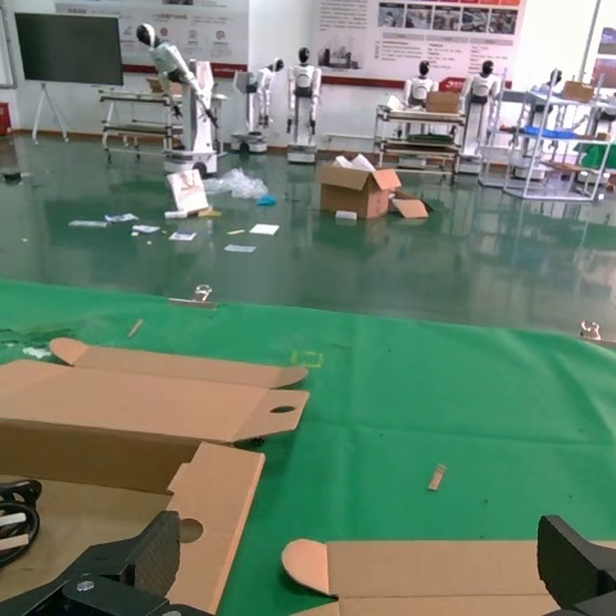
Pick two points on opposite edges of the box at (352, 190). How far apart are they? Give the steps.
Physical size ≈ 57.3 cm
Endpoints: (321, 188), (390, 194)
Size in pixels = √((390 − 321)² + (194 − 188)²) = 69 px
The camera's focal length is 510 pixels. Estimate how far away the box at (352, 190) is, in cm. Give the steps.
Distance from the camera = focal length × physical size / size in pixels = 510 × 57.3 / 69 = 423.5 cm
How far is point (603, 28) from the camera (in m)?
4.883
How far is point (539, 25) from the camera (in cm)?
503.6
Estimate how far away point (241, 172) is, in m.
5.214
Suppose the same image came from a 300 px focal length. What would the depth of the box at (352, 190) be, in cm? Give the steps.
Distance from the camera = focal length × physical size / size in pixels = 300 × 57.3 / 69 = 249.1 cm
